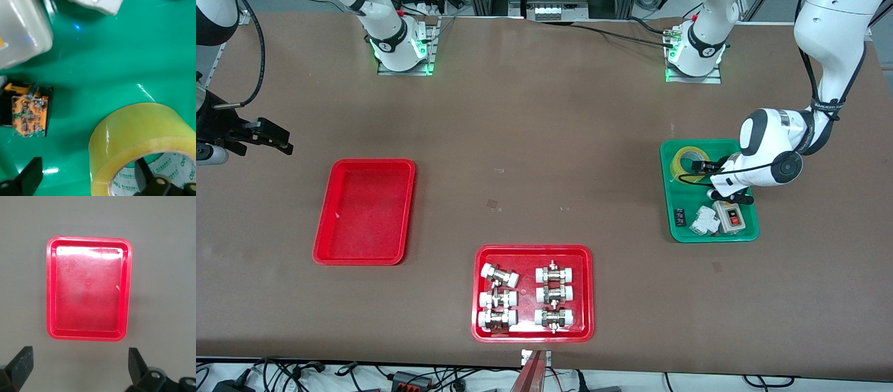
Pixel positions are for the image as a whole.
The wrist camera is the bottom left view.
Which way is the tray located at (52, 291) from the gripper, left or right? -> My answer: left.
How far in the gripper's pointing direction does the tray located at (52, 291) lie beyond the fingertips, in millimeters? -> 369mm or so.
